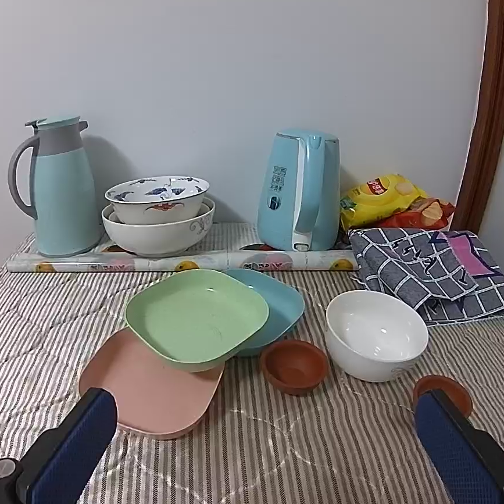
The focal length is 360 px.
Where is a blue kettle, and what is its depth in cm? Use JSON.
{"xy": [300, 201], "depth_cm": 54.2}
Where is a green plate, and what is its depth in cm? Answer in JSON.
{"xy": [196, 317], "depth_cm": 41.1}
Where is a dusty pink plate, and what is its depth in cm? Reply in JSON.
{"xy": [161, 400], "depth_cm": 34.0}
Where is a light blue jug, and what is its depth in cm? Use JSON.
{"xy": [64, 209], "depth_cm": 52.1}
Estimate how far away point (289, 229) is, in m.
0.580
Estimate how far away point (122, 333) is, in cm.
39.0
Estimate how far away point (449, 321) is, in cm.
48.9
